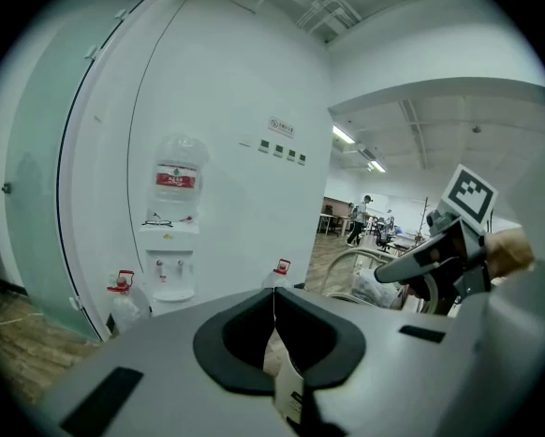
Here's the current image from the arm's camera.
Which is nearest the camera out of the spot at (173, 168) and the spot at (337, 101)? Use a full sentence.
Between the spot at (173, 168) and the spot at (337, 101), the one that comes first in depth is the spot at (173, 168).

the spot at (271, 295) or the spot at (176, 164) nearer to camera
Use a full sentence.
Comparing how far the spot at (271, 295) and the spot at (176, 164) are from the camera, the nearer is the spot at (271, 295).

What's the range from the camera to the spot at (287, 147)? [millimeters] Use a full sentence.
The spot at (287, 147) is at a depth of 1093mm.

